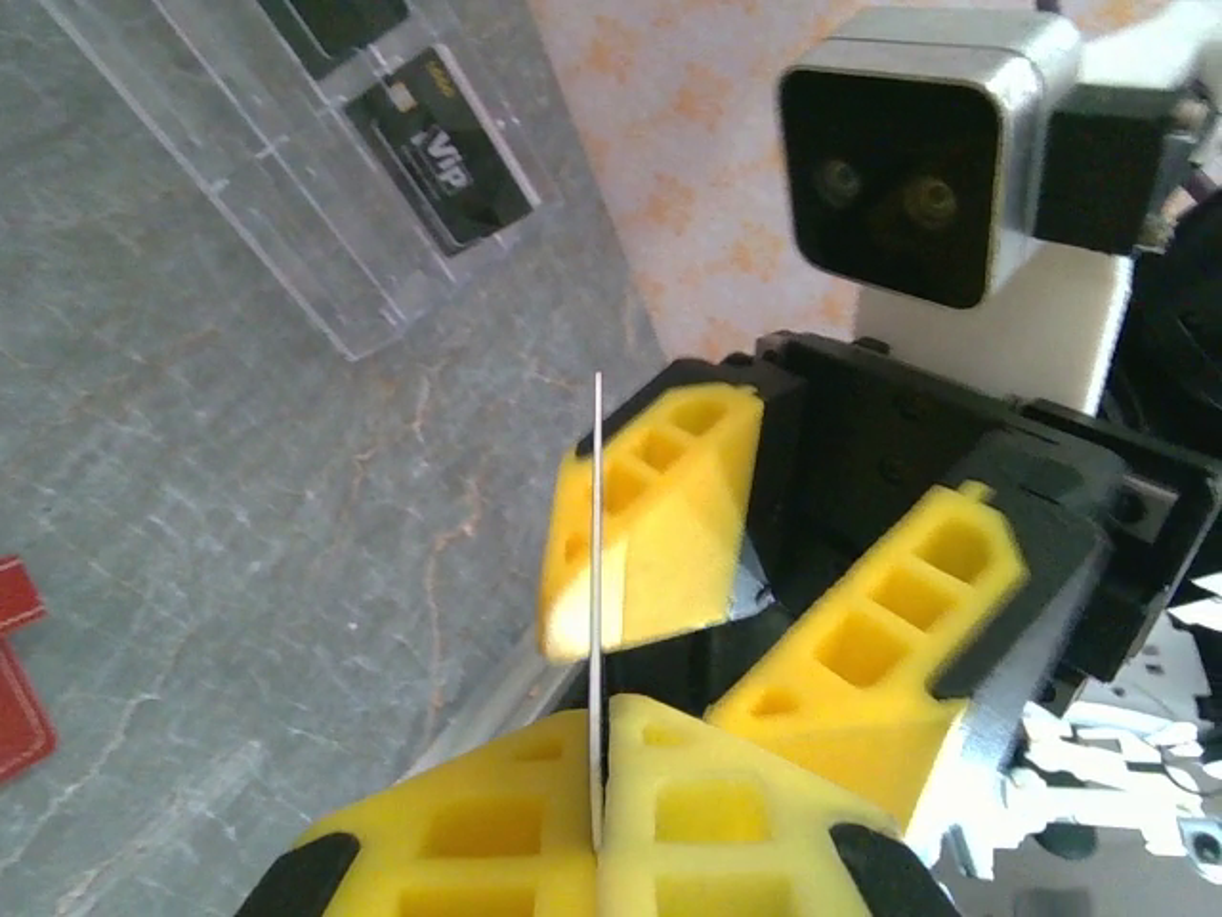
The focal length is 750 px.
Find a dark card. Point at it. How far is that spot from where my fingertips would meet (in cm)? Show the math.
Where the fingertips would meet: at (611, 738), depth: about 9.4 cm
Dark card: at (417, 119), depth: about 35.1 cm
Ahead = object depth - fingertip depth = 35.1 - 9.4 = 25.7 cm
Right of the fingertips: about -8.8 cm
Down from the fingertips: about -19.5 cm
Straight-line distance = sqrt(ahead^2 + right^2 + down^2) = sqrt(25.7^2 + (-8.8)^2 + (-19.5)^2) = 33.4 cm
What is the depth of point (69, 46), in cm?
29.5
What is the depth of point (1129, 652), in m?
0.137
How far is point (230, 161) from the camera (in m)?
0.346
